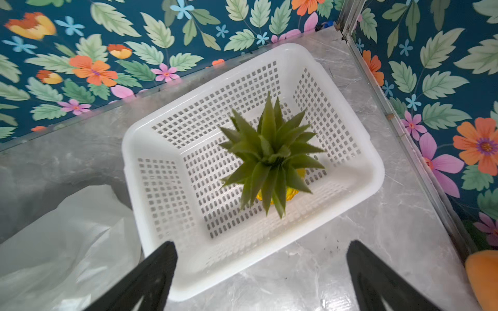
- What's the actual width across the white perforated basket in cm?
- For the white perforated basket, the width is 35.9 cm.
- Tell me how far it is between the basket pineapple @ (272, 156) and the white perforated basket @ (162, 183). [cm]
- The actual distance between the basket pineapple and the white perforated basket is close to 24.7 cm.
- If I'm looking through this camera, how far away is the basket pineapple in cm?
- The estimated depth of the basket pineapple from the camera is 16.4 cm.
